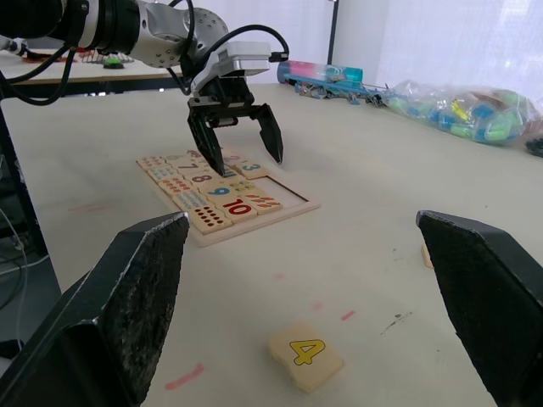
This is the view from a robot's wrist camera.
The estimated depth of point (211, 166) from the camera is 14.4 in.
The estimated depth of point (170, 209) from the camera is 12.0 in.
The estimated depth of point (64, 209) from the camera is 11.8 in.
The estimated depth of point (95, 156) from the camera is 16.1 in.
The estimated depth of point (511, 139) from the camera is 20.5 in.
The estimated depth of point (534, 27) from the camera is 27.1 in.
